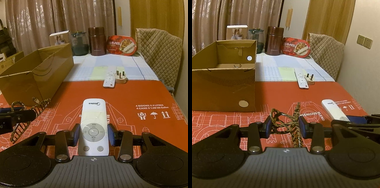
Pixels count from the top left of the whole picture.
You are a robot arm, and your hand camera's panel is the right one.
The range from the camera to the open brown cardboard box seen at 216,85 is 20.9 cm.
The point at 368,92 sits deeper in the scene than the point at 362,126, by 61.8 cm.
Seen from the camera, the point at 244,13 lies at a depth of 110.6 cm.
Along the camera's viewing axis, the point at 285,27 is 110.7 cm out.
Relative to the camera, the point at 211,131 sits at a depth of 20.5 cm.
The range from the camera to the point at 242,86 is 22.9 cm.
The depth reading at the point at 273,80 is 43.4 cm.
